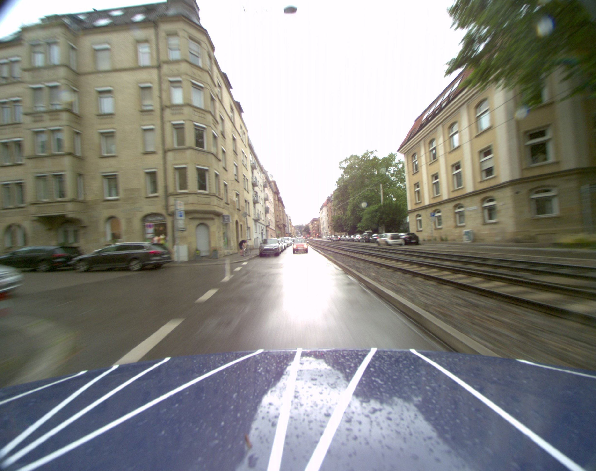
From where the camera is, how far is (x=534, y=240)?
15.4 m

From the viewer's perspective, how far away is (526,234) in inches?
632

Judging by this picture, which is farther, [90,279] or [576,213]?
[576,213]

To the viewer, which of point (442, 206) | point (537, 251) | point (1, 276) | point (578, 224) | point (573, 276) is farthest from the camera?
point (442, 206)

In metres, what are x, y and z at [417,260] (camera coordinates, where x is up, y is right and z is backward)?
(-1.15, 5.52, -10.14)

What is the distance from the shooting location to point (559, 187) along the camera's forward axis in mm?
14944

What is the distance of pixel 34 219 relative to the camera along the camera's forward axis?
52.0 feet

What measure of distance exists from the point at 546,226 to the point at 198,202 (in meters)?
24.8

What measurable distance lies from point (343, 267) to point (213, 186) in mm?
12358

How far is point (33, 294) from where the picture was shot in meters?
6.94

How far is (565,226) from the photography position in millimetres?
14701

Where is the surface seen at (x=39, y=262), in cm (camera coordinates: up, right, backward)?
(-143, -1371, -1181)

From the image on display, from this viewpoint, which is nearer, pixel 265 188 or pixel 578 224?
pixel 578 224

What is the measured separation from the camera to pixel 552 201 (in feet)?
50.8

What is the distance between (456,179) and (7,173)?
39.2 m

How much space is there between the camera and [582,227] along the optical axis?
46.6 ft

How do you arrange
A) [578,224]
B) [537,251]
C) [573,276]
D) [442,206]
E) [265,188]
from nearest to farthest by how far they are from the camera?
[573,276] → [537,251] → [578,224] → [442,206] → [265,188]

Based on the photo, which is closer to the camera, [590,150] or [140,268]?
[140,268]

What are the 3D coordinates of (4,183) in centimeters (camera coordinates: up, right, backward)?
(394, -2245, -1711)

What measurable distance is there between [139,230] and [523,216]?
28.5m

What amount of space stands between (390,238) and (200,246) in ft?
60.5

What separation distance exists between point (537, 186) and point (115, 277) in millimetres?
26952

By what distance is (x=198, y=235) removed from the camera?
1673 cm
